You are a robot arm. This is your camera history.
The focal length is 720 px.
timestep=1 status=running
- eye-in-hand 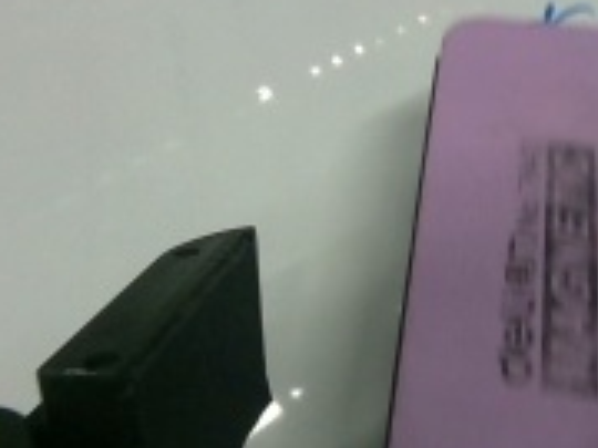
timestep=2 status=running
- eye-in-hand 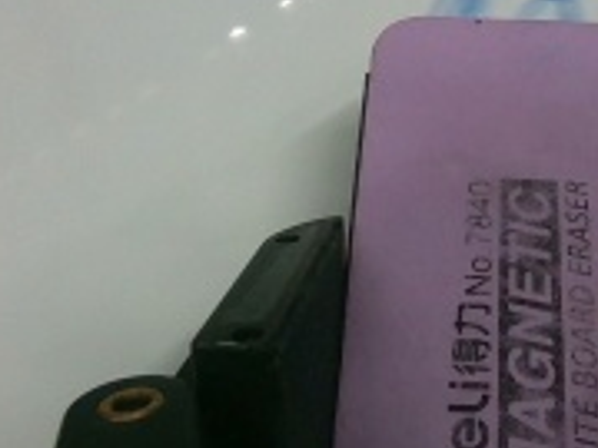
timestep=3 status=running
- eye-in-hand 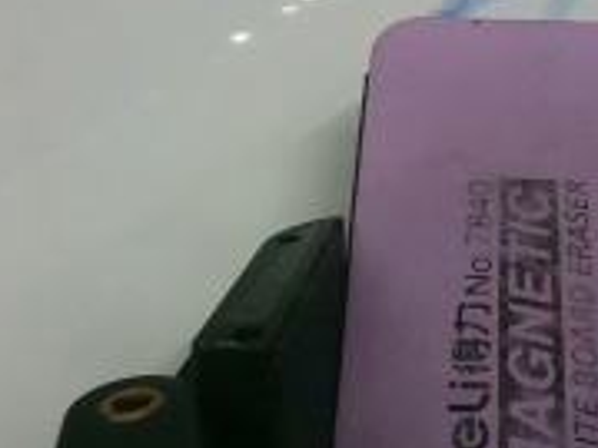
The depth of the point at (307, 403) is 75 millimeters.
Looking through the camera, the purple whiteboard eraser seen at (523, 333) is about 81 millimeters away.
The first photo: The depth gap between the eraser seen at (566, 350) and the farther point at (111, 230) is 59 millimeters.
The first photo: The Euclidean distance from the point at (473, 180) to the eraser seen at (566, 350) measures 33 millimeters.
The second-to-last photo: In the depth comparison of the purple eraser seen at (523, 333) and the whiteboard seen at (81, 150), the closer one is the purple eraser.
